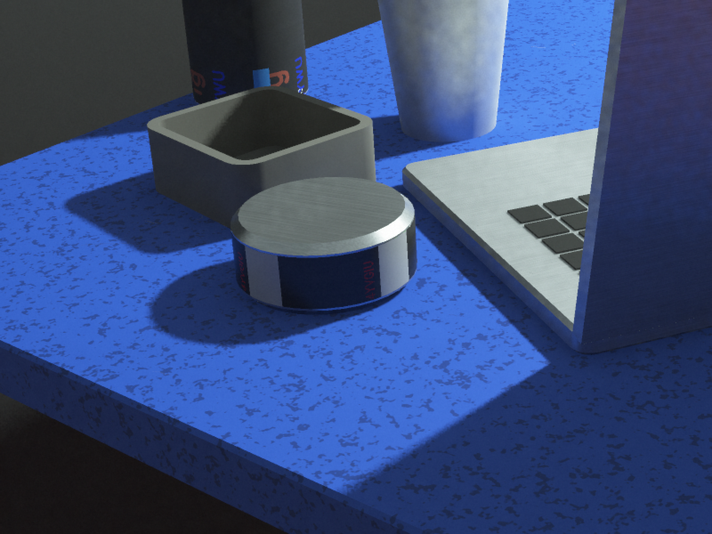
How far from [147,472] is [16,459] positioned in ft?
0.545

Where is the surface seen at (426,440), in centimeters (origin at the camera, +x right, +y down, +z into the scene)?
(2.7, 6.5, 53.0)

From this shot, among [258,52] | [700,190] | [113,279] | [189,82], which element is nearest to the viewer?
[700,190]

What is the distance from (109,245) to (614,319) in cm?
27.2

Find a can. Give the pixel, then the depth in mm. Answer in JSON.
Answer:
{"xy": [324, 245], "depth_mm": 613}

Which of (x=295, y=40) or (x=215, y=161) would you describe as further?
(x=295, y=40)

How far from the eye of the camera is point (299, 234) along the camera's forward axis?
62.3 cm

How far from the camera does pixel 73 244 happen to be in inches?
28.26

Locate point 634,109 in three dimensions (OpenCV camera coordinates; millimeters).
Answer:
(100, -57, 509)

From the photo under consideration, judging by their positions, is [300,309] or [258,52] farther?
[258,52]

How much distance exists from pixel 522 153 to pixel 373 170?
81 mm

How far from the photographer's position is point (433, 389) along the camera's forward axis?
0.564 m

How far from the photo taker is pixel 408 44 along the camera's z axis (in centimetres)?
79.1

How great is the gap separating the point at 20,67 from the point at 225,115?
431 mm

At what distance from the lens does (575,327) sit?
57.4 cm

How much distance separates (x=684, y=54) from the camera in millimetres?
502

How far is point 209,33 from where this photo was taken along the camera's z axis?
859 millimetres

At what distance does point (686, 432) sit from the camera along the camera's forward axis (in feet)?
1.715
